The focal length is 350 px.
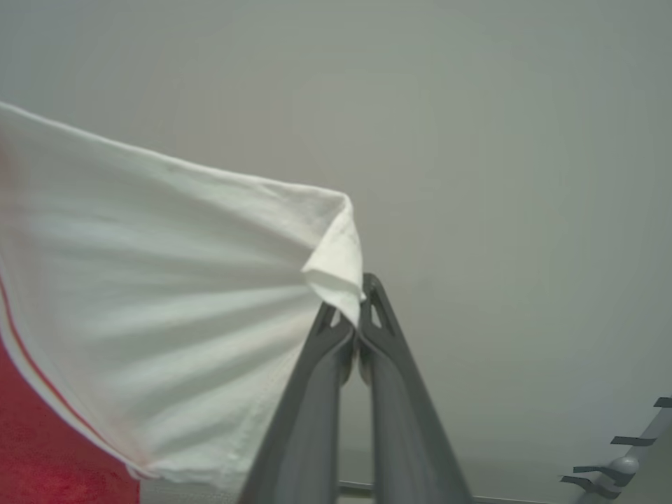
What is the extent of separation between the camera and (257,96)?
311 mm

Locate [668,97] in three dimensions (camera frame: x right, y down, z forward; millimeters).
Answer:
(294, -137, 285)

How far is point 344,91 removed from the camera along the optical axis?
30.4cm

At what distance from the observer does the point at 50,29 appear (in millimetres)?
317

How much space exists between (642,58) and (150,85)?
0.435 metres

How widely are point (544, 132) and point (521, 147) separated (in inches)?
0.86

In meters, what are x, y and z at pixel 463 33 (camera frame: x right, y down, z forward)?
(0.107, -0.184, 0.282)

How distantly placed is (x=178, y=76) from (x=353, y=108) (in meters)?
0.161

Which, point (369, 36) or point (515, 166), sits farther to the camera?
point (515, 166)

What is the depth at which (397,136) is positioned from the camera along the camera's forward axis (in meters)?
0.319

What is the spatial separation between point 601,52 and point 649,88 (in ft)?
0.182

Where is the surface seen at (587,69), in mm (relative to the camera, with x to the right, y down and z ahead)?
(216, -157, 283)

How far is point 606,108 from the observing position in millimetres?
293

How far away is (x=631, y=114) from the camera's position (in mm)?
293

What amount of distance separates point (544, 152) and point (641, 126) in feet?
0.283

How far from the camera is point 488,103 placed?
0.299m

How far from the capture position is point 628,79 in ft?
0.928

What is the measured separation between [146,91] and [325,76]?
0.549 feet

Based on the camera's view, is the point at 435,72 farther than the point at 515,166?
No

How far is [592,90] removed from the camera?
0.289 m
